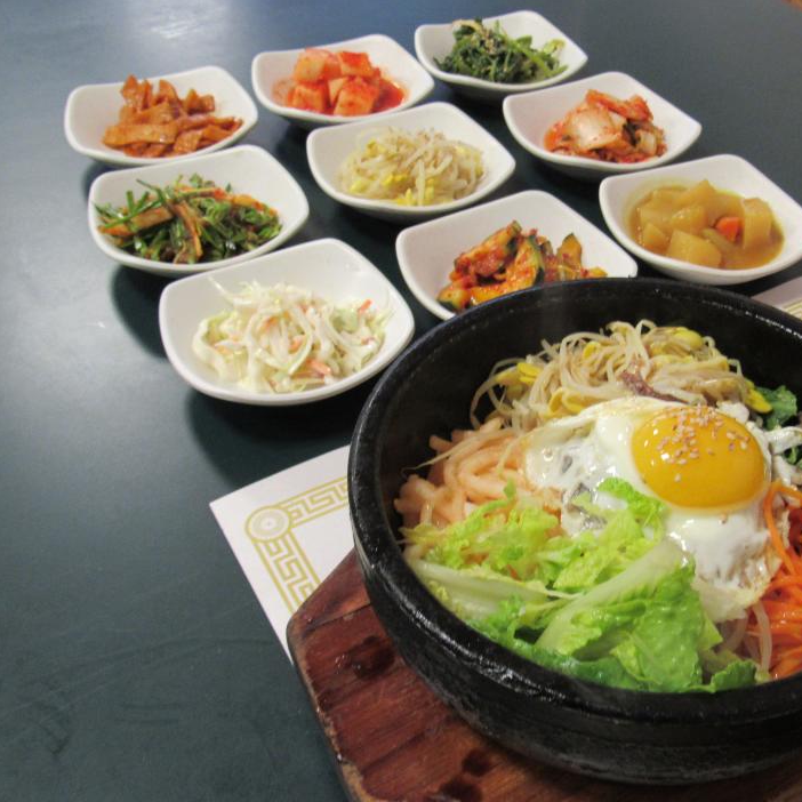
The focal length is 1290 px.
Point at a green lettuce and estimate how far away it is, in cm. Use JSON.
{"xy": [583, 592], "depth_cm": 38.8}
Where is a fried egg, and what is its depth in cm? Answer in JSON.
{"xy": [676, 476], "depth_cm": 41.8}
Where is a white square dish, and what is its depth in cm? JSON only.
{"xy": [287, 269], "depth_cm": 60.4}
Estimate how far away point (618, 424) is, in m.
0.441
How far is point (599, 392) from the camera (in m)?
0.463
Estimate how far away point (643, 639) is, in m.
0.370
